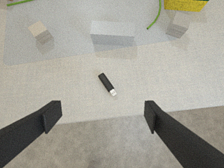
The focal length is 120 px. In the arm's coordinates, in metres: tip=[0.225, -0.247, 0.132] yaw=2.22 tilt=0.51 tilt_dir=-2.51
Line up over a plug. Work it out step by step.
Plug: pixel (107, 84)
Spot straight below the gripper: (106, 110)
Offset right in the picture ~ 0.001 m
Offset up in the picture ~ 0.047 m
Picture right, in the arm's axes = (cos(yaw), sin(yaw)) = (cos(2.22), sin(2.22)) = (-0.605, 0.797)
Picture up, in the arm's axes = (-sin(yaw), cos(yaw)) = (-0.797, -0.605)
Move = offset right * picture right + offset up * picture up = 0.001 * (-0.605, 0.797) + 0.047 * (-0.797, -0.605) = (-0.038, -0.028) m
Goal = tip + move = (0.225, -0.247) + (-0.038, -0.028) = (0.187, -0.275) m
Distance to move = sqrt((-0.038)**2 + (-0.028)**2) = 0.047 m
Lined up already (within 0.02 m)? 0.047 >= 0.02, so no
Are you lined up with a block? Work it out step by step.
Block: pixel (112, 33)
Spot straight below the gripper: (106, 110)
Offset right in the picture ~ 0.010 m
Offset up in the picture ~ 0.141 m
Picture right, in the arm's axes = (cos(yaw), sin(yaw)) = (cos(2.22), sin(2.22)) = (-0.605, 0.797)
Picture up, in the arm's axes = (-sin(yaw), cos(yaw)) = (-0.797, -0.605)
Move = offset right * picture right + offset up * picture up = 0.010 * (-0.605, 0.797) + 0.141 * (-0.797, -0.605) = (-0.118, -0.077) m
Goal = tip + move = (0.225, -0.247) + (-0.118, -0.077) = (0.107, -0.324) m
Distance to move = sqrt((-0.118)**2 + (-0.077)**2) = 0.141 m
Lined up (within 0.02 m)? 0.141 >= 0.02, so no
